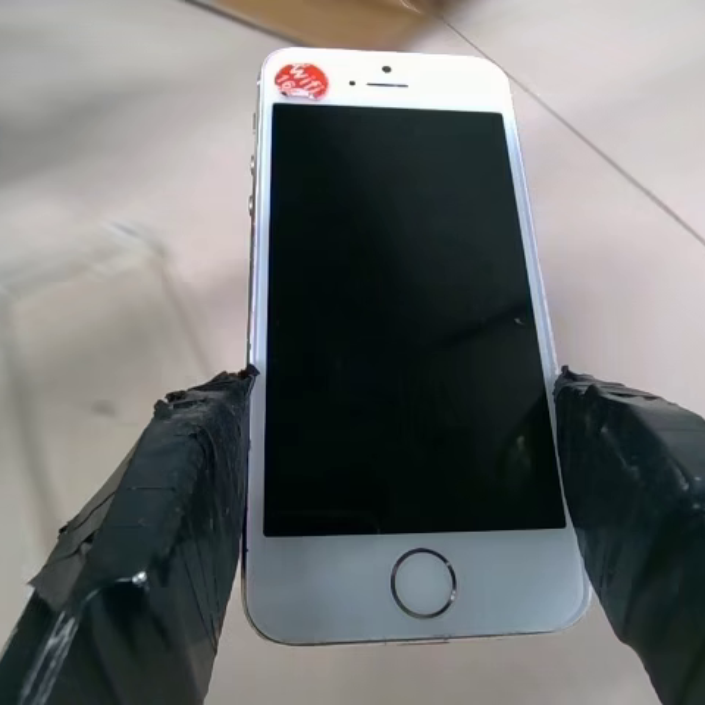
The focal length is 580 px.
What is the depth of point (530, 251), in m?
0.12
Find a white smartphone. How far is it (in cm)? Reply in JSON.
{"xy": [406, 520], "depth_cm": 9.4}
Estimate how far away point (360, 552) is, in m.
0.09
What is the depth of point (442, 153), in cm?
12.4
